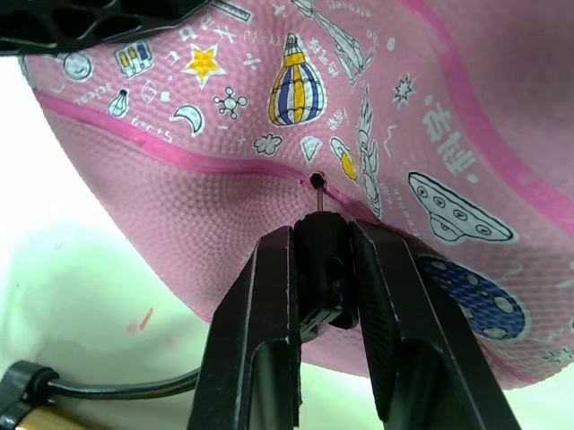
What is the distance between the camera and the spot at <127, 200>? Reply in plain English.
The distance between the lens and the spot at <127, 200> is 3.6 in.
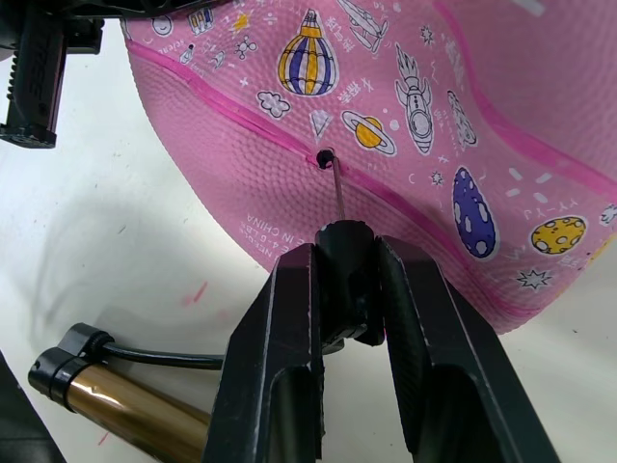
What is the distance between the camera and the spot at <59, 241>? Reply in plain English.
The distance between the lens and the spot at <59, 241> is 12.3 in.
